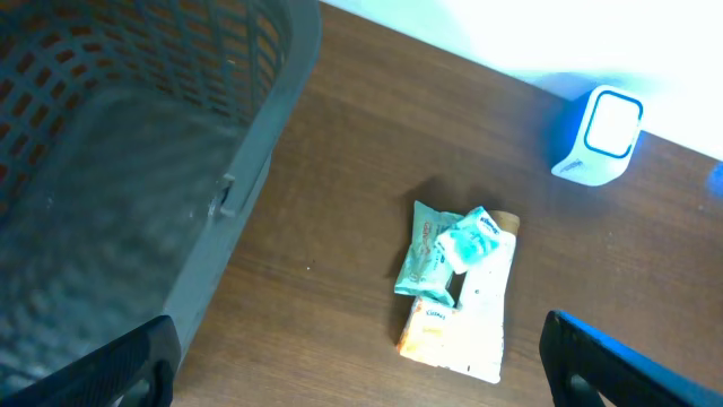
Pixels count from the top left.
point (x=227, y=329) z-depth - 442 millimetres
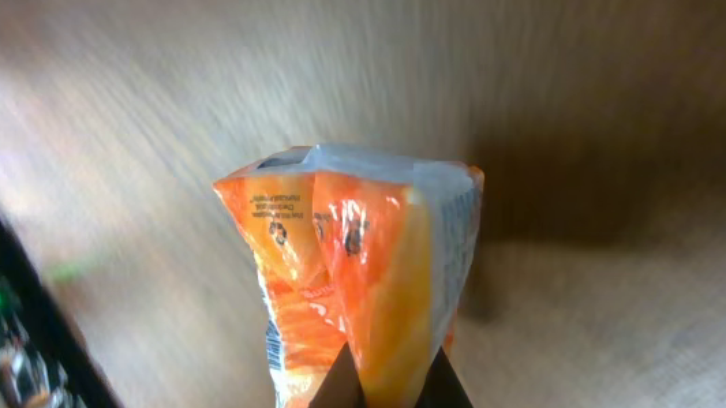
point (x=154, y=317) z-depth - 277 millimetres
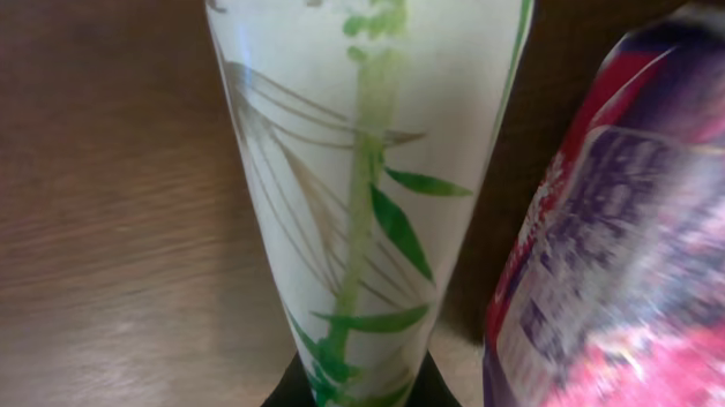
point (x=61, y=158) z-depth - 162 millimetres
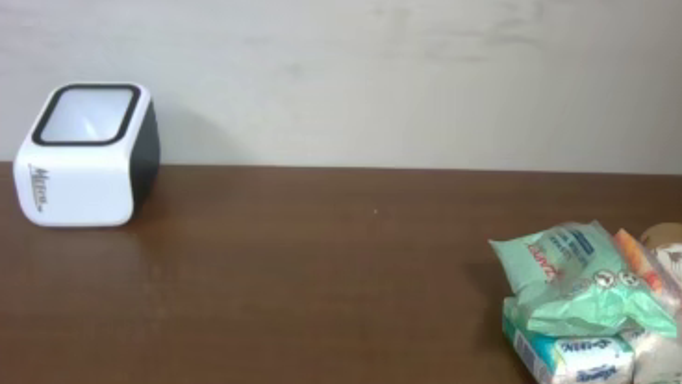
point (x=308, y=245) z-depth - 492 millimetres
